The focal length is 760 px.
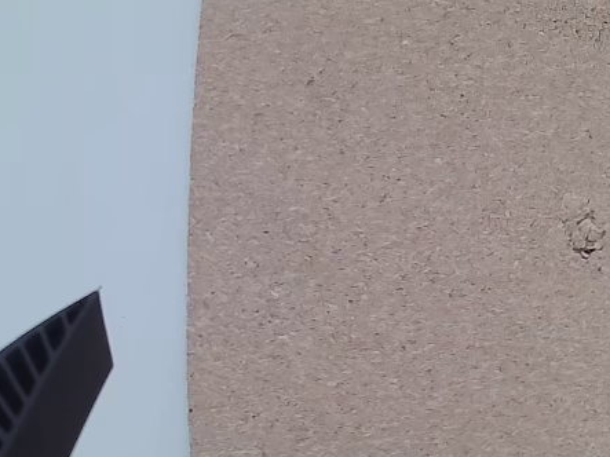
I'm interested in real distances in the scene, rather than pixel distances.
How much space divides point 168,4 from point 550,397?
0.570ft

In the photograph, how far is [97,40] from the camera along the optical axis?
23.8 cm

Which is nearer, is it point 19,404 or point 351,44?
point 19,404

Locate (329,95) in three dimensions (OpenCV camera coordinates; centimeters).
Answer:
(0.7, -4.0, 22.9)

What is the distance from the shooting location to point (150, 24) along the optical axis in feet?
0.779

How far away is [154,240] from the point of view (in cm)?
23.0

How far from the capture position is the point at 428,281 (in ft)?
0.722

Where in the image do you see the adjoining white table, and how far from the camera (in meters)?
[47,146], 0.236 meters

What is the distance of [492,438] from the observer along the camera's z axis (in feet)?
0.702

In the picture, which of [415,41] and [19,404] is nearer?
[19,404]

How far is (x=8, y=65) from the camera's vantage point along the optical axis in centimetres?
24.0

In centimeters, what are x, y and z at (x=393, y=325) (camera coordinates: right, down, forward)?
(2.5, 2.8, 22.0)

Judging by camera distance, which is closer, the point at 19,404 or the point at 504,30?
the point at 19,404

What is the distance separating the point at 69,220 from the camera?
0.233 metres

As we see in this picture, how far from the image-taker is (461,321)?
0.715 feet

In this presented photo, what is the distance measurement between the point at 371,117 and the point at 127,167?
0.078 m

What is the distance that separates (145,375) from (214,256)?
0.043 metres

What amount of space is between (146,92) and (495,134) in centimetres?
11.0
